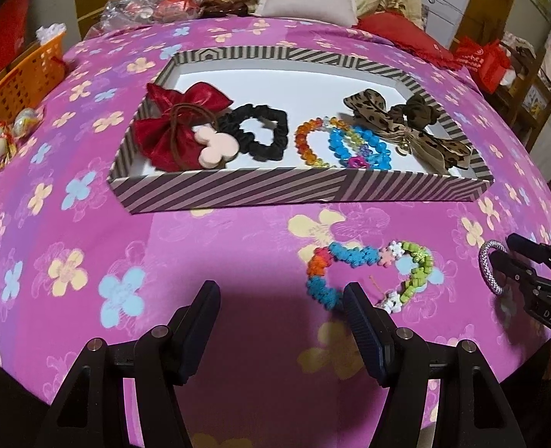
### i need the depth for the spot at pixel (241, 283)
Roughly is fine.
0.13 m.

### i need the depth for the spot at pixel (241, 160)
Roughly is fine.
0.18 m.

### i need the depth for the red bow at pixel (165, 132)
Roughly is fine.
0.16 m.

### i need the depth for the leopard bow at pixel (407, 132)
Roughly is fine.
0.20 m.

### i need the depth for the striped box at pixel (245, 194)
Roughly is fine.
0.14 m.

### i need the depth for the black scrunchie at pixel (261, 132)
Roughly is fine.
0.20 m.

